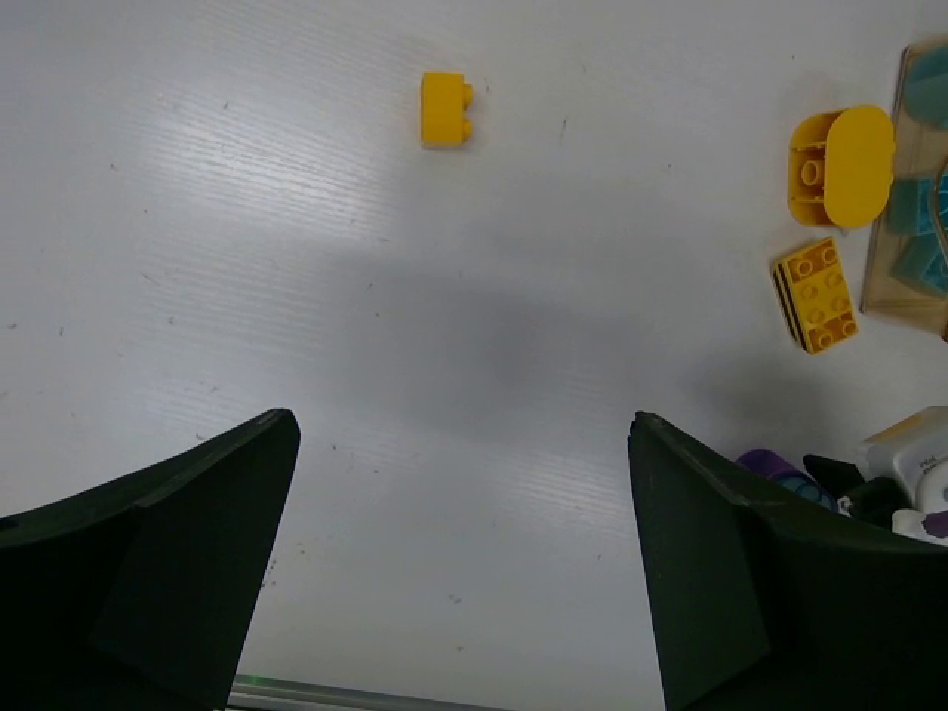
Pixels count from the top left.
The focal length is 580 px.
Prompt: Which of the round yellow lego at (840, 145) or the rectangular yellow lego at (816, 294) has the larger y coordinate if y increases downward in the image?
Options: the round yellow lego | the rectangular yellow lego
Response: the rectangular yellow lego

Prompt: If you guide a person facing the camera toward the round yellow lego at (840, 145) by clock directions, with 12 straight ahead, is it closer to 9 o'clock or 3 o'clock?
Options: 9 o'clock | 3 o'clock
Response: 9 o'clock

